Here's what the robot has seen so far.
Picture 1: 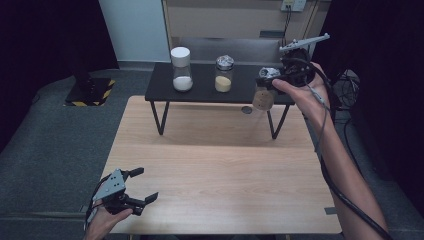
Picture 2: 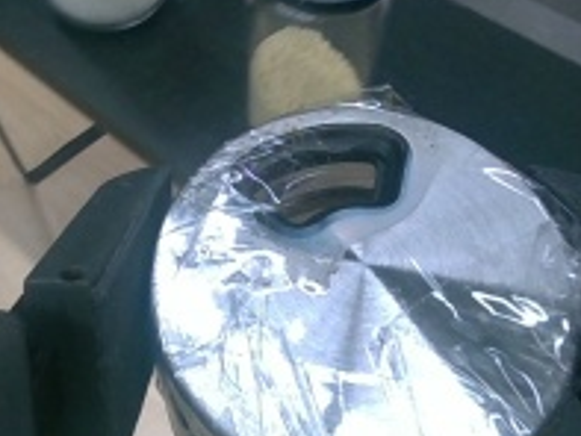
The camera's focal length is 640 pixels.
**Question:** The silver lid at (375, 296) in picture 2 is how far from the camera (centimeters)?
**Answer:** Somewhere near 8.0cm.

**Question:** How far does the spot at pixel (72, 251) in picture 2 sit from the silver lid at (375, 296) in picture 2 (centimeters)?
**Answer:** I get 3.7cm.

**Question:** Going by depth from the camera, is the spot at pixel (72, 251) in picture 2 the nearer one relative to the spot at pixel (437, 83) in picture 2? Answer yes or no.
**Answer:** Yes

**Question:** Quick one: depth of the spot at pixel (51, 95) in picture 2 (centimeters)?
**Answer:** Depth: 70.4cm.

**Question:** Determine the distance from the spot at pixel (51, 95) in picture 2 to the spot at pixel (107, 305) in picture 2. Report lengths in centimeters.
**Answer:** My estimate is 69.1cm.

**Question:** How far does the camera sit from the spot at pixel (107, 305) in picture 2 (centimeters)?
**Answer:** Around 7.3cm.

